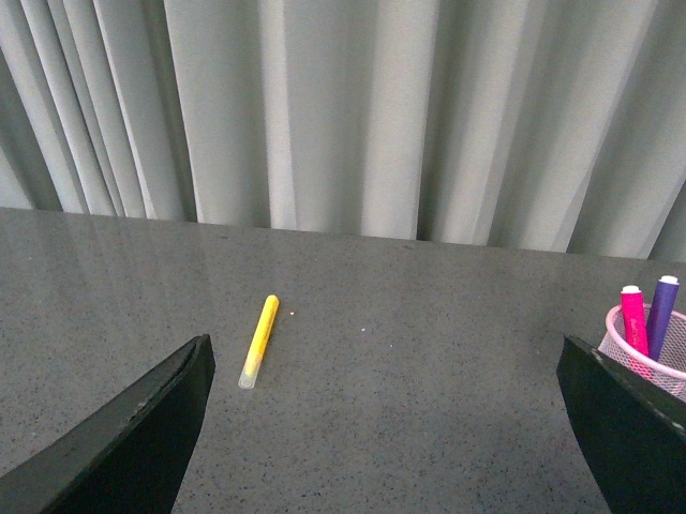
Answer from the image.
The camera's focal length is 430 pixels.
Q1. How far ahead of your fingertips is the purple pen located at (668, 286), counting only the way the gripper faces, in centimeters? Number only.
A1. 23.2

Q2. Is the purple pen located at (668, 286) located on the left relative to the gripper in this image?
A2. No

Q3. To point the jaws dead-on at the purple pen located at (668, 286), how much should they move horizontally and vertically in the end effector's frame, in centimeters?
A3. 27.5 right, 13.3 down

